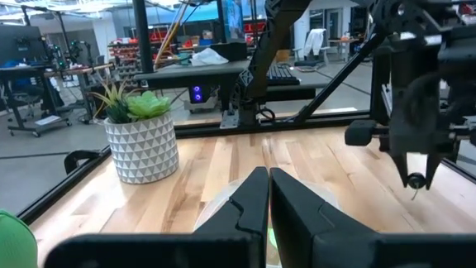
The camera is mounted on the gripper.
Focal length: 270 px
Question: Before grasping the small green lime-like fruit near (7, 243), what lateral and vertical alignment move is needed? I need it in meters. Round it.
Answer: Left: 0.29 m, down: 0.17 m.

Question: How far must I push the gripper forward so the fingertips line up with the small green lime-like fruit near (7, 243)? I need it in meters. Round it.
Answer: 0.15 m.

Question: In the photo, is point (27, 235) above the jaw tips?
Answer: No.

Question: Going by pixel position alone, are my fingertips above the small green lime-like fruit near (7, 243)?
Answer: Yes.

